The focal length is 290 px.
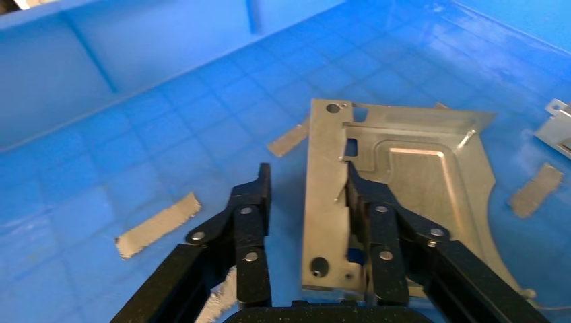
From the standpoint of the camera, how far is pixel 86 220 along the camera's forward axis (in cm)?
22.1

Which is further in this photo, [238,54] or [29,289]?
[238,54]

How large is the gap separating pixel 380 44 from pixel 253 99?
16.8 centimetres

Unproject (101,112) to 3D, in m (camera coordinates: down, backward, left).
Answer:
(-0.053, -0.296, 0.188)

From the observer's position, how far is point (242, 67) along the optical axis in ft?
1.065

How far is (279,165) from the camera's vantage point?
24.5 centimetres

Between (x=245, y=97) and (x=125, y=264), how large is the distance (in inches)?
7.11

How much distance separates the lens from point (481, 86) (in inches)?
11.66

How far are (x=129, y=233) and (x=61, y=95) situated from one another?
15.9cm

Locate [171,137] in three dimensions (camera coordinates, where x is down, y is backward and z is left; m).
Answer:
(-0.025, -0.267, 0.105)

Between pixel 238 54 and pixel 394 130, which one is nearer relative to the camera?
pixel 394 130

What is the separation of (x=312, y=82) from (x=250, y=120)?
0.266 feet

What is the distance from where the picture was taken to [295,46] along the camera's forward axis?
34.5 cm

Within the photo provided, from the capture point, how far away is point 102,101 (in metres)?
0.294

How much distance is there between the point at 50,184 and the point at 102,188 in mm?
48

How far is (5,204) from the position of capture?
0.768 feet

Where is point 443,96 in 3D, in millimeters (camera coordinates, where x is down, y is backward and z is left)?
(-68, -289, -156)

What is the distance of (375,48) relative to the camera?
1.105 ft

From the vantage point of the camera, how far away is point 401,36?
0.348 m

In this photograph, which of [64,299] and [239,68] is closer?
[64,299]

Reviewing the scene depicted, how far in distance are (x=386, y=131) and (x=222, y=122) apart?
0.481 ft
